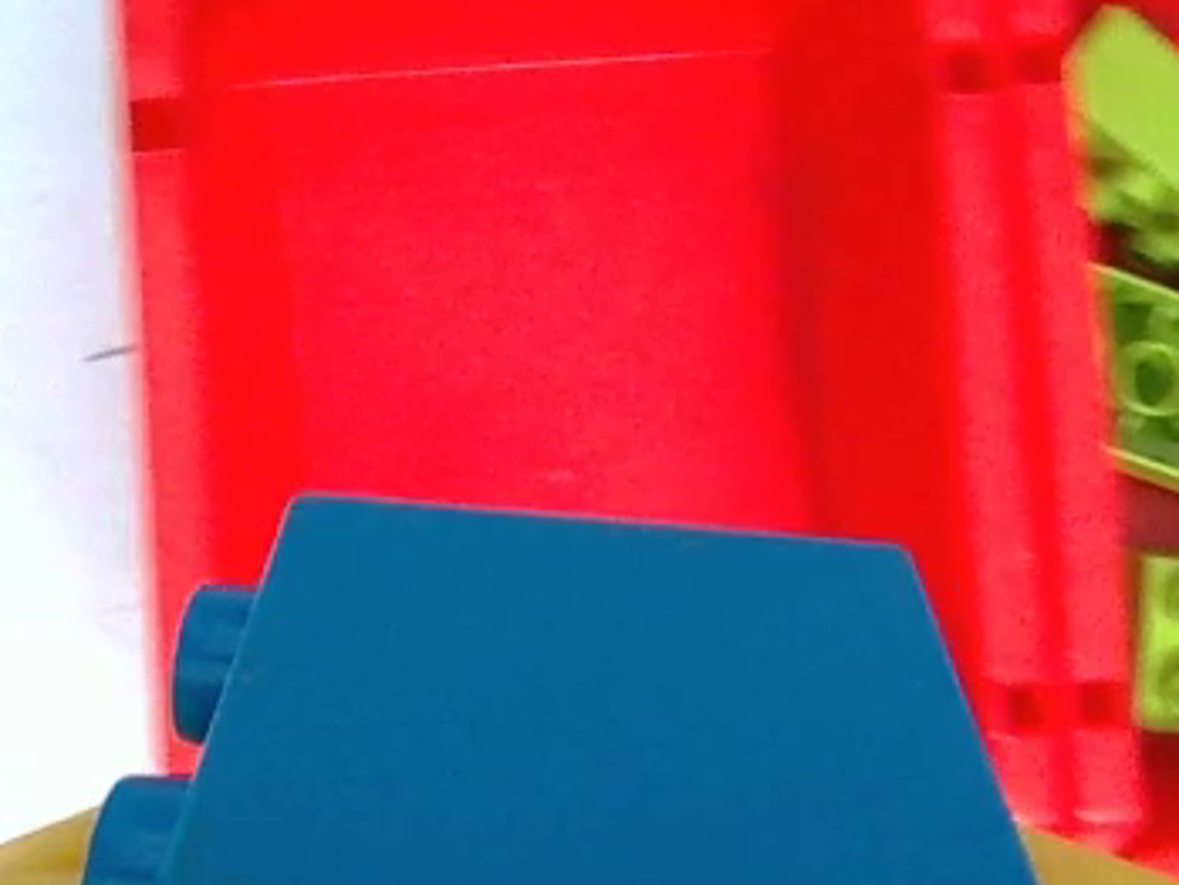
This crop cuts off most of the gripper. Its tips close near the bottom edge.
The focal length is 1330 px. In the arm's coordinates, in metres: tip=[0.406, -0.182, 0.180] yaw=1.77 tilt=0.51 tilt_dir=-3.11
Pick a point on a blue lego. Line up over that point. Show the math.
Blue lego: pixel (582, 856)
Spot straight below the gripper: (543, 867)
Gap right in the image ≈ -0.002 m
Gap up in the image ≈ 0.012 m
Image right, in the arm's axes = (cos(yaw), sin(yaw)) = (cos(1.77), sin(1.77)) = (-0.198, 0.980)
Image up, in the arm's axes = (-sin(yaw), cos(yaw)) = (-0.980, -0.198)
Move = gap right × image right + gap up × image up = -0.002 × (-0.198, 0.980) + 0.012 × (-0.980, -0.198) = (-0.011, -0.004) m
Target = tip + move = (0.406, -0.182) + (-0.011, -0.004) = (0.395, -0.186) m
Length of the move = √((-0.011)² + (-0.004)²) = 0.012 m
Already lined up (within 0.02 m)? 0.012 < 0.02, so yes
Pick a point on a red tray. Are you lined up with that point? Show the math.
Red tray: pixel (630, 180)
Spot straight below the gripper: (543, 867)
Gap right in the image ≈ 0.033 m
Gap up in the image ≈ 0.080 m
Image right, in the arm's axes = (cos(yaw), sin(yaw)) = (cos(1.77), sin(1.77)) = (-0.198, 0.980)
Image up, in the arm's axes = (-sin(yaw), cos(yaw)) = (-0.980, -0.198)
Move = gap right × image right + gap up × image up = 0.033 × (-0.198, 0.980) + 0.080 × (-0.980, -0.198) = (-0.085, 0.017) m
Target = tip + move = (0.406, -0.182) + (-0.085, 0.017) = (0.321, -0.165) m
Length of the move = √((-0.085)² + 0.017²) = 0.087 m
Lined up (within 0.02 m)? 0.087 ≥ 0.02, so no
